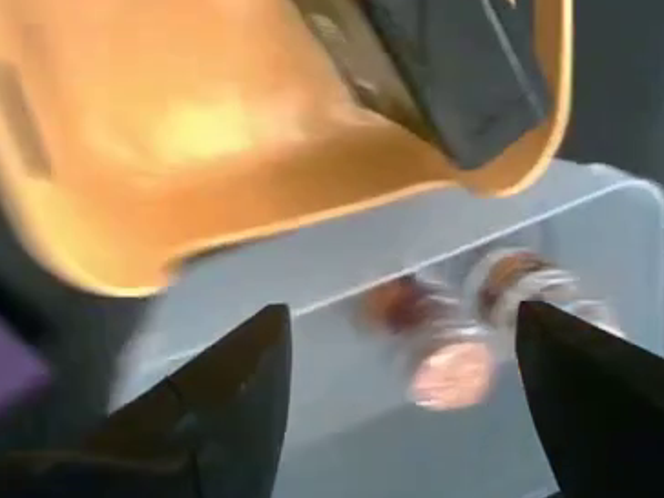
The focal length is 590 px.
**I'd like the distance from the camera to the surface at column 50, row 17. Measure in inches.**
Looking through the camera, the surface at column 50, row 17 is about 7.2 inches away.

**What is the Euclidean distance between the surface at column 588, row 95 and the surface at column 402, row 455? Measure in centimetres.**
A straight line from the surface at column 588, row 95 to the surface at column 402, row 455 would be 17.1 centimetres long.

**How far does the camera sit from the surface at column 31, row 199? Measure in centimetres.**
The distance from the camera to the surface at column 31, row 199 is 15.9 centimetres.

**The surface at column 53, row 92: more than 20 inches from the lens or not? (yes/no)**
No

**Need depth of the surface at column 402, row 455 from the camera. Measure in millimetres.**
Relative to the camera, the surface at column 402, row 455 sits at a depth of 249 millimetres.

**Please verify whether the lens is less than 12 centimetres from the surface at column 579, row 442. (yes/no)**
Yes

